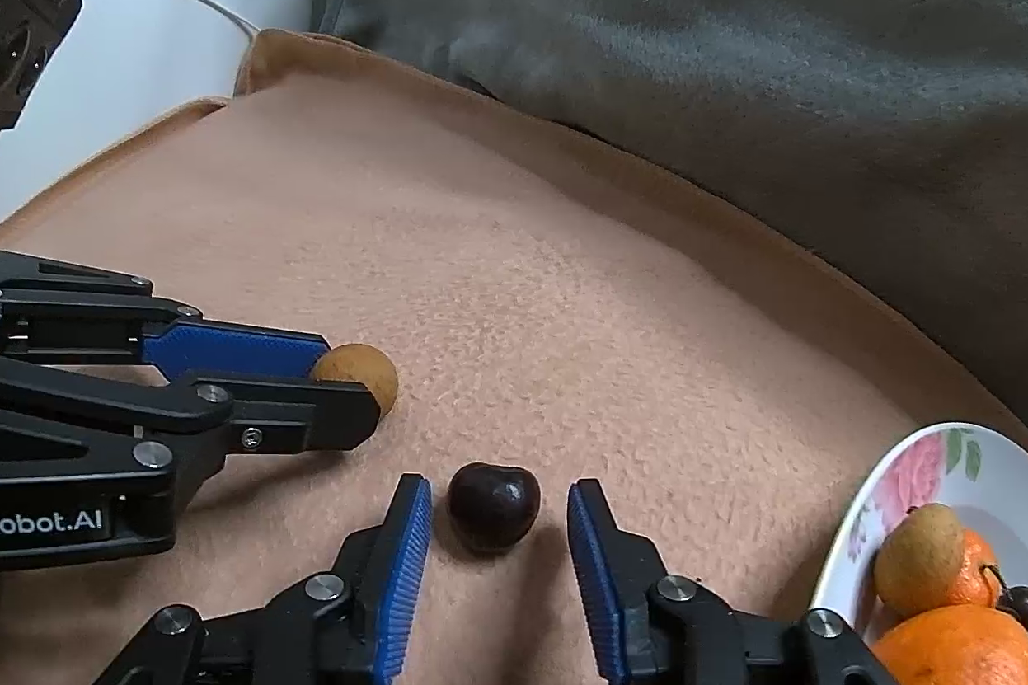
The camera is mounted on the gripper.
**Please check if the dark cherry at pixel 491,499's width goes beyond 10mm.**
yes

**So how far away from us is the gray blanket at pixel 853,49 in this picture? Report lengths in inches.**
4.4in

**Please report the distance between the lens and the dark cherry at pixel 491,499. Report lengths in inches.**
4.7in

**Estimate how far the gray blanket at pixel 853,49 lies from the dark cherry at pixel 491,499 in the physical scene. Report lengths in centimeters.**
18.3cm

